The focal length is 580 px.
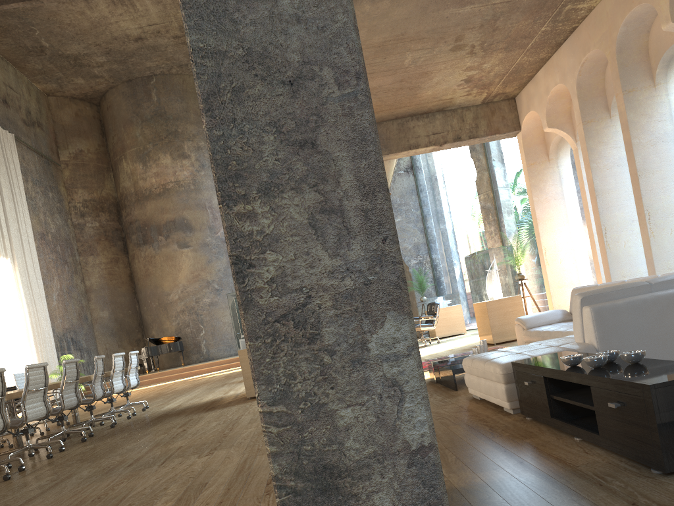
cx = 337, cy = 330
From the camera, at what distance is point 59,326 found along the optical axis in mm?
19470

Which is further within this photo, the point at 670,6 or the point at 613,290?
the point at 670,6

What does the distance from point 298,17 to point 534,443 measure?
8.00 ft

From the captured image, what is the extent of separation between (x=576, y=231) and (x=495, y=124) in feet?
71.6

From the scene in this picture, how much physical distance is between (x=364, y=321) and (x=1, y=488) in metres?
4.66

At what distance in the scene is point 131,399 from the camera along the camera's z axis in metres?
13.4

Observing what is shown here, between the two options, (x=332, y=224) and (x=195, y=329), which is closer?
(x=332, y=224)

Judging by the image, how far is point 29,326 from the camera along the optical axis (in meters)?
16.9

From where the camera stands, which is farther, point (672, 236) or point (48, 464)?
point (672, 236)

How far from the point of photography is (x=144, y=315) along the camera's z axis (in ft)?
76.9

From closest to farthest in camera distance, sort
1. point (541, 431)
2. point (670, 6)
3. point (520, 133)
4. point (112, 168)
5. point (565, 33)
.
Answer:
point (541, 431)
point (670, 6)
point (565, 33)
point (520, 133)
point (112, 168)

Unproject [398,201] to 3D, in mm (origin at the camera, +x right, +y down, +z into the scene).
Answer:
(1673, -3531, 15725)

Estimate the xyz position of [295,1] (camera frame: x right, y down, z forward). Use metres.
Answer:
(-0.11, -0.86, 1.51)

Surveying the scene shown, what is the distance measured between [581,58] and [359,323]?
285 inches

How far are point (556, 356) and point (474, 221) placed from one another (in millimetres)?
29500

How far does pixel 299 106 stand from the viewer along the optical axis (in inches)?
59.4

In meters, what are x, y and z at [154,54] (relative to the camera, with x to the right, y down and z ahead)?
(-6.56, -9.94, 20.78)

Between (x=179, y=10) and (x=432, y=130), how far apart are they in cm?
1327

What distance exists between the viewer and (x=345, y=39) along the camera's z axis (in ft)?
4.96

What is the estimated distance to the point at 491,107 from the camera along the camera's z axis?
9.30 metres

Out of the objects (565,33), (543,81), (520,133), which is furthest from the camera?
(520,133)

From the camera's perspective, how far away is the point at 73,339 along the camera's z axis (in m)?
20.4

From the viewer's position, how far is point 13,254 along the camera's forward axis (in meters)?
16.9
